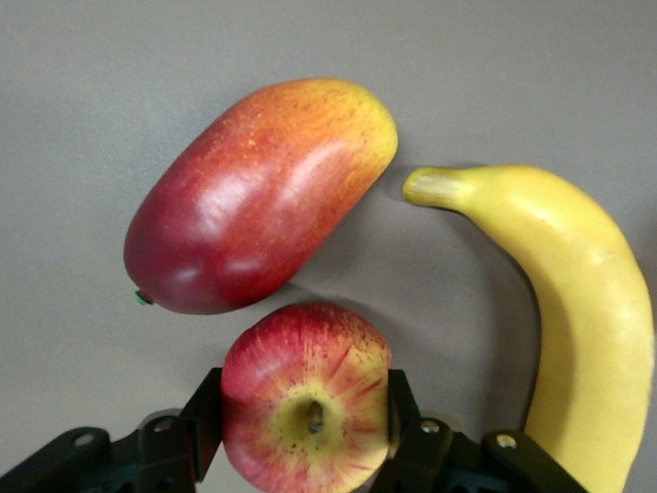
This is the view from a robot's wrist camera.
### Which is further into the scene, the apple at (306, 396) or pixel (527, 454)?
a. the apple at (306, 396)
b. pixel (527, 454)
a

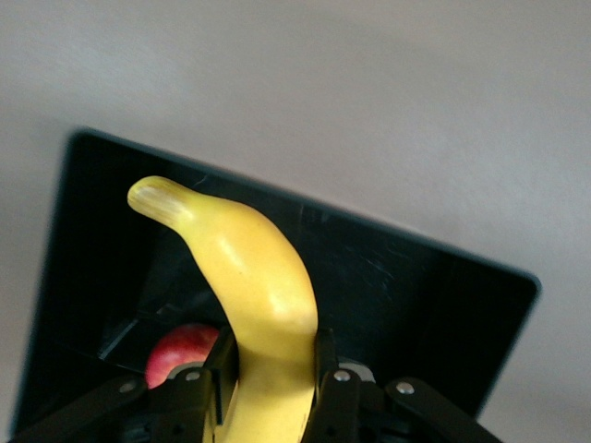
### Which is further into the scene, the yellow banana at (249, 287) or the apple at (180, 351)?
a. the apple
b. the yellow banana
a

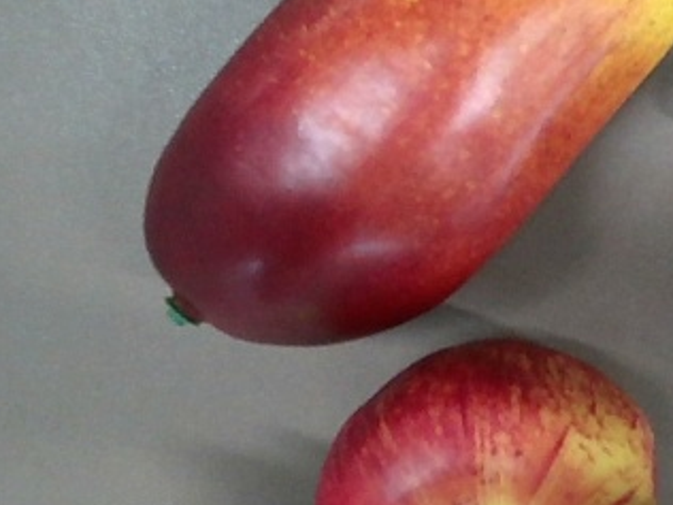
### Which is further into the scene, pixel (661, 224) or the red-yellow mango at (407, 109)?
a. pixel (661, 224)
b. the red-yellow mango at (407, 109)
a

